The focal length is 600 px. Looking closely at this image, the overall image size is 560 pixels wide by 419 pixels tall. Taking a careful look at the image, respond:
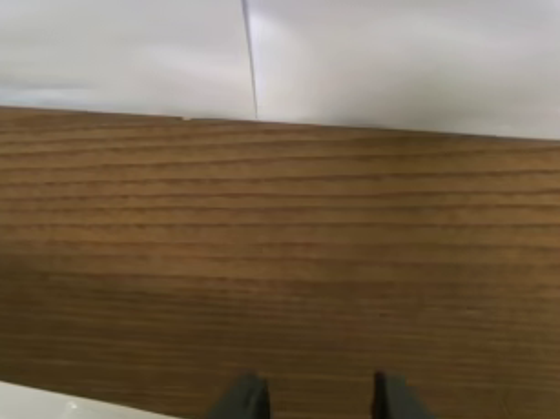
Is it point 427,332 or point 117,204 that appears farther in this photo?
point 117,204

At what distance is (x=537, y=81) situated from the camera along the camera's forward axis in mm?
245

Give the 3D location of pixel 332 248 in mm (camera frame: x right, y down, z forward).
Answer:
(22, 16, 247)

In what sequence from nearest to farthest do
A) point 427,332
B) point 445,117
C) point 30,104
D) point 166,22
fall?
point 427,332
point 166,22
point 445,117
point 30,104

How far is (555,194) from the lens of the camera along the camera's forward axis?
0.832 feet

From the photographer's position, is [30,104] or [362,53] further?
[30,104]

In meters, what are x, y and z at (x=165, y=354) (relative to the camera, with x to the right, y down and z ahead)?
(-0.043, 0.055, 0.226)

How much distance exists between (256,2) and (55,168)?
0.12 metres

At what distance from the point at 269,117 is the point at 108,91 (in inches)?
2.98

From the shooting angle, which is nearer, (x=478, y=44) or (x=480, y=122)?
(x=478, y=44)

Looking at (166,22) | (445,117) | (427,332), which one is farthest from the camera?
(445,117)

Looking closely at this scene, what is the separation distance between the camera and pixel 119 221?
26.0 centimetres

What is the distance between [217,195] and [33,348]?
0.10 m

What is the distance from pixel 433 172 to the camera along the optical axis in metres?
0.27

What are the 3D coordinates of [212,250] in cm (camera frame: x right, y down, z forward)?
(-2.7, 1.7, 24.9)

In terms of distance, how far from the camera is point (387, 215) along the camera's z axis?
0.833ft

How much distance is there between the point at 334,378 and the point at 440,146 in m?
0.12

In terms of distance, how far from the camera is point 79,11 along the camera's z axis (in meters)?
0.25

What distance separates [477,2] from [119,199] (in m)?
0.17

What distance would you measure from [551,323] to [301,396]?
10.0 cm

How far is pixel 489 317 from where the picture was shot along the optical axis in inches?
8.86

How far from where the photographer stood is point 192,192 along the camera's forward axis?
0.873 ft

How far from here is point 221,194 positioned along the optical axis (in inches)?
10.42
